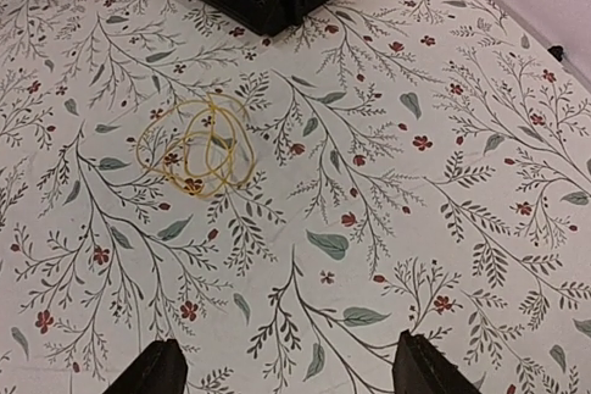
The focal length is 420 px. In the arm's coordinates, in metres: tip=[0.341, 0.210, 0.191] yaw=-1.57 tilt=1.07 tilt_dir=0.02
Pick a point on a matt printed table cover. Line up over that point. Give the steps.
Matt printed table cover: at (445, 192)
Going straight down, the gripper lands at: (295, 389)
Error right in the picture ≈ 0.127 m
Error up in the picture ≈ 0.144 m
Picture right, in the arm's axes = (cos(yaw), sin(yaw)) = (cos(-1.57), sin(-1.57)) = (0.001, -1.000)
Picture up, in the arm's axes = (-sin(yaw), cos(yaw)) = (1.000, 0.001)
Move = error right × picture right + error up × picture up = 0.127 × (0.001, -1.000) + 0.144 × (1.000, 0.001) = (0.144, -0.127) m
Target = tip + move = (0.341, 0.210) + (0.144, -0.127) = (0.485, 0.083) m
Length of the move = √(0.144² + (-0.127)²) = 0.192 m
Lined up before moving (within 0.02 m)? 0.192 ≥ 0.02, so no
